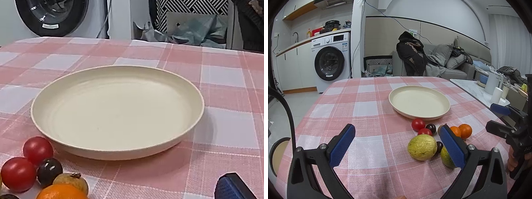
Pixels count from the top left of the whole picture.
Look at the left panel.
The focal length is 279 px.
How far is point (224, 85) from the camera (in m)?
0.402
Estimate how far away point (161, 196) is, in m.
0.227
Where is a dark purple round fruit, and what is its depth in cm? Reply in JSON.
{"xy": [50, 172], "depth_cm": 24.1}
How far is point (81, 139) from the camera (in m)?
0.306
